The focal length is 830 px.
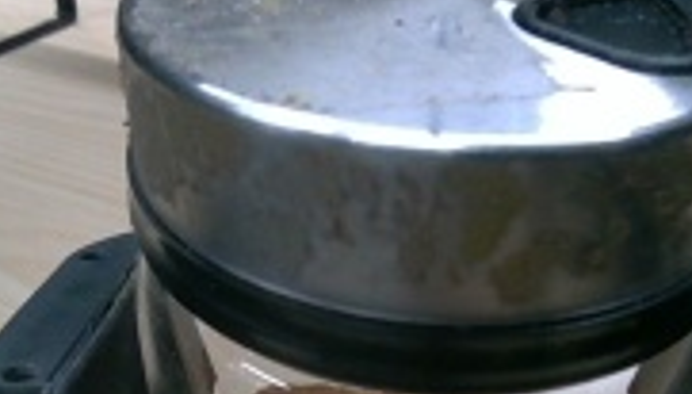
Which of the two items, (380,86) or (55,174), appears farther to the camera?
(55,174)

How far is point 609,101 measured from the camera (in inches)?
1.74

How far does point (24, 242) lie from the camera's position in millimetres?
305

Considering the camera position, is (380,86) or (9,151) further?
(9,151)

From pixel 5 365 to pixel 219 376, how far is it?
23 millimetres

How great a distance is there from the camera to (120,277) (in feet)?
0.265

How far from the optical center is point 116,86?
0.426m

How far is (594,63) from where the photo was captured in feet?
0.157

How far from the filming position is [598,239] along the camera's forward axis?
44mm

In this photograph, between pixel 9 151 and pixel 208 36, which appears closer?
pixel 208 36

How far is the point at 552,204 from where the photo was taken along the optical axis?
0.042 m

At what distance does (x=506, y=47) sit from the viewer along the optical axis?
4.9 centimetres

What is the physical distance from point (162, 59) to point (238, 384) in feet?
0.071

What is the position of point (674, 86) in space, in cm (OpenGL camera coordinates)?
(1.8, 0.6, -4.6)

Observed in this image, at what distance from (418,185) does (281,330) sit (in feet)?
0.044

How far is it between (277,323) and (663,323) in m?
0.024

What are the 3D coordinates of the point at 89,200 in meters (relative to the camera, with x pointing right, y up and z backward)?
(-0.102, -0.002, -0.331)

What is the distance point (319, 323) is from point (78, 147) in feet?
1.131

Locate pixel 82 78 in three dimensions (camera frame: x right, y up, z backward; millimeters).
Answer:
(-138, 62, -435)

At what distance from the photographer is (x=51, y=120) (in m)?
0.392
